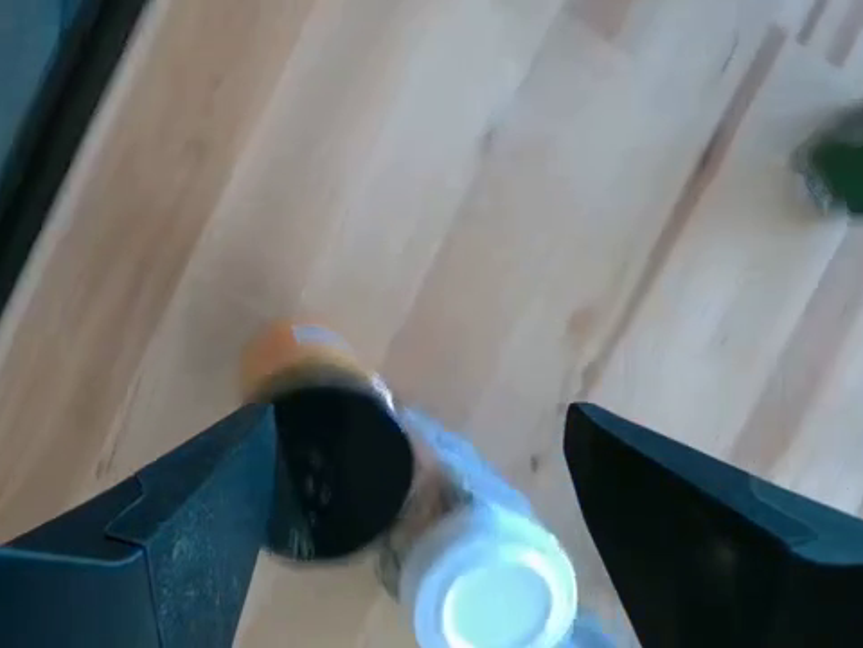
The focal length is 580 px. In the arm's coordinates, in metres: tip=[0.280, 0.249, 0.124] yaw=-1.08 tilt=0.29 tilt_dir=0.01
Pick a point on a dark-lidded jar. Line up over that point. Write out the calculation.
Dark-lidded jar: at (329, 470)
Spot straight below the gripper: (350, 336)
Offset right in the picture ≈ -0.016 m
Offset up in the picture ≈ -0.017 m
Picture right, in the arm's axes = (cos(yaw), sin(yaw)) = (cos(-1.08), sin(-1.08)) = (0.471, -0.882)
Picture up, in the arm's axes = (-sin(yaw), cos(yaw)) = (0.882, 0.471)
Move = offset right × picture right + offset up × picture up = -0.016 × (0.471, -0.882) + (-0.017) × (0.882, 0.471) = (-0.023, 0.006) m
Goal = tip + move = (0.280, 0.249) + (-0.023, 0.006) = (0.257, 0.255) m
Distance to move = √((-0.023)² + 0.006²) = 0.024 m
Lined up before the move (within 0.02 m)? 0.024 ≥ 0.02, so no
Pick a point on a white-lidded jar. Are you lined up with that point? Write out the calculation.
White-lidded jar: at (504, 585)
Spot straight below the gripper: (350, 336)
Offset right in the picture ≈ 0.029 m
Offset up in the picture ≈ -0.053 m
Picture right, in the arm's axes = (cos(yaw), sin(yaw)) = (cos(-1.08), sin(-1.08)) = (0.471, -0.882)
Picture up, in the arm's axes = (-sin(yaw), cos(yaw)) = (0.882, 0.471)
Move = offset right × picture right + offset up × picture up = 0.029 × (0.471, -0.882) + (-0.053) × (0.882, 0.471) = (-0.033, -0.051) m
Goal = tip + move = (0.280, 0.249) + (-0.033, -0.051) = (0.247, 0.198) m
Distance to move = √((-0.033)² + (-0.051)²) = 0.061 m
Lined up (within 0.02 m)? 0.061 ≥ 0.02, so no
